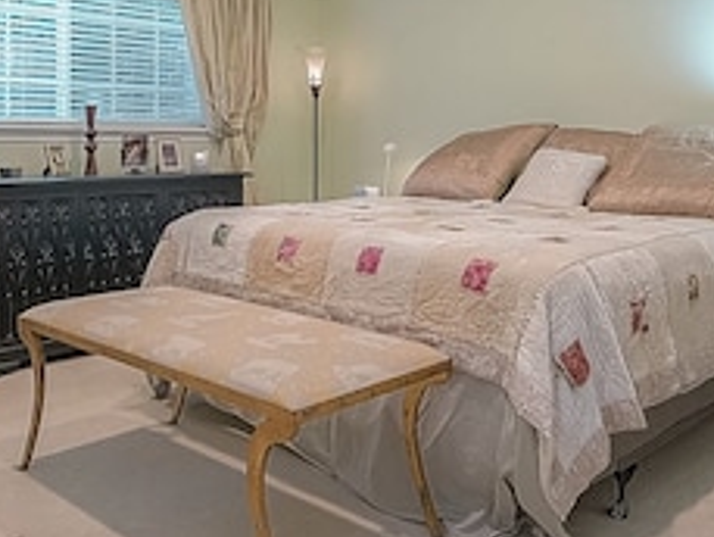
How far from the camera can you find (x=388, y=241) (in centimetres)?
259

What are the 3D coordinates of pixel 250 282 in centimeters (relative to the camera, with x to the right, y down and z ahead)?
(-38, 3, 296)

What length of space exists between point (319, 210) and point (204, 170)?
171 cm

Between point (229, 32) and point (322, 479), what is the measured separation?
327cm

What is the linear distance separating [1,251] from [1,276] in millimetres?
118

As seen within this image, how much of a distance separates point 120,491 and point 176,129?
2.87m

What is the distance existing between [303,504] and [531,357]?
3.05 feet

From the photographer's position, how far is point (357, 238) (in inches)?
106

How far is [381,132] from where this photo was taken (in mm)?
5331

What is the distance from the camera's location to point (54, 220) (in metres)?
4.06

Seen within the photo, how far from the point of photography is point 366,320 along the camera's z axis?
2537mm

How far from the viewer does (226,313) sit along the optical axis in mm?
2560

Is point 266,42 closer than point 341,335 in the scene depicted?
No

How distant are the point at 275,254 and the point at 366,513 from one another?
92 cm

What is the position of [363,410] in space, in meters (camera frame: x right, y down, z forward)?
(0.03, 0.42, 2.58)

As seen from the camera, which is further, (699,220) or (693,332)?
(699,220)

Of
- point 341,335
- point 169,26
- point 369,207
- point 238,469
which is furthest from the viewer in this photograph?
point 169,26

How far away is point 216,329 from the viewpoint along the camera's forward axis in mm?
2390

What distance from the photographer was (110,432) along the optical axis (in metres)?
3.18

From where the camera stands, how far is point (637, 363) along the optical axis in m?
2.34

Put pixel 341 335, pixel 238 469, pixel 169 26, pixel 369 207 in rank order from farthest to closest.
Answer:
pixel 169 26
pixel 369 207
pixel 238 469
pixel 341 335

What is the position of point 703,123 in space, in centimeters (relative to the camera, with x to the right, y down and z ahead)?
(175, -74, 377)

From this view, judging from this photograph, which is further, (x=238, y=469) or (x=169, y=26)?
(x=169, y=26)
